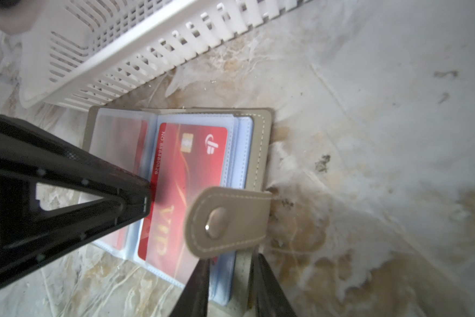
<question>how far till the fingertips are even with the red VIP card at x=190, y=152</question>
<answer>around 3.8 cm</answer>
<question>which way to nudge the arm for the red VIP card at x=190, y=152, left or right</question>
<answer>left</answer>
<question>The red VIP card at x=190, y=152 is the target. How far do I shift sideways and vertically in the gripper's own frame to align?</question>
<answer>left by 2.6 cm, up by 4.3 cm</answer>
